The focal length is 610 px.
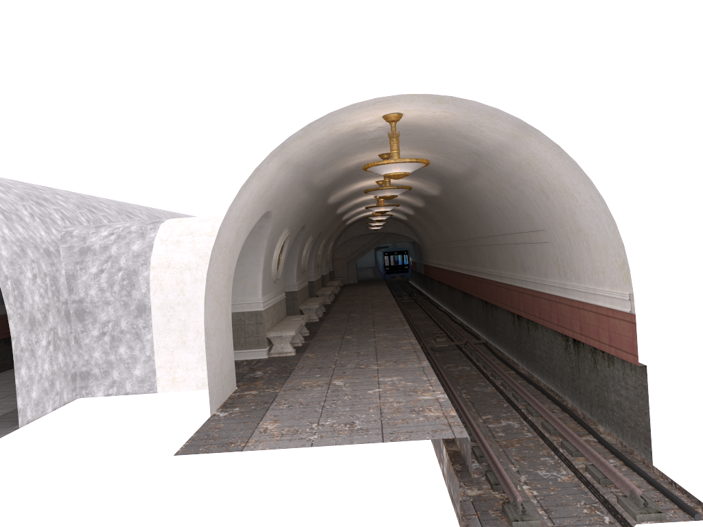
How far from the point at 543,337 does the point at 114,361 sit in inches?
324

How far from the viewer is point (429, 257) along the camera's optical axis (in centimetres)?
3351

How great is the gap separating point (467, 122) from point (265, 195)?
3.31 metres

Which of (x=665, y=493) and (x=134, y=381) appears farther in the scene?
(x=134, y=381)

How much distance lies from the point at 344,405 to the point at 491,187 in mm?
6272

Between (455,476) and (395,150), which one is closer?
(455,476)

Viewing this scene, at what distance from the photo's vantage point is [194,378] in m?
9.68

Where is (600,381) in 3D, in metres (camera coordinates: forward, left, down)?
(9.52, -3.89, 1.84)

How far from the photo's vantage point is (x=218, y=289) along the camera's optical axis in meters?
8.72

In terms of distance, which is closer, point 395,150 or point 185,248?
point 395,150

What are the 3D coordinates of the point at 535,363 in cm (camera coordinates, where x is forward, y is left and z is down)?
(1328, -402, 218)

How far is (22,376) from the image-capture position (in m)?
8.24

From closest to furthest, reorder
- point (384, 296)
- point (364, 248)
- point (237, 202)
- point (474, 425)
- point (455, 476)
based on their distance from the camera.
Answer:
1. point (455, 476)
2. point (237, 202)
3. point (474, 425)
4. point (384, 296)
5. point (364, 248)

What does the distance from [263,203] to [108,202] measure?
6623 mm

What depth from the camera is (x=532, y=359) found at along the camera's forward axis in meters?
13.5

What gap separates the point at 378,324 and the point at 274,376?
644cm

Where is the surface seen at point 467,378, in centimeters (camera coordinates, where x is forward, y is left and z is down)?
(1434, -274, 271)

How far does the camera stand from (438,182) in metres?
15.8

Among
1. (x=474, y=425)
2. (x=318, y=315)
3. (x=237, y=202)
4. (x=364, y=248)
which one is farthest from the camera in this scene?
(x=364, y=248)

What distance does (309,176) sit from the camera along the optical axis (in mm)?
11558

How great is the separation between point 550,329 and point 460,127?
15.6 feet

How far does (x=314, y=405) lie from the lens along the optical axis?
8.17 meters

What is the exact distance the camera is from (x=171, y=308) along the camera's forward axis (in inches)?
381
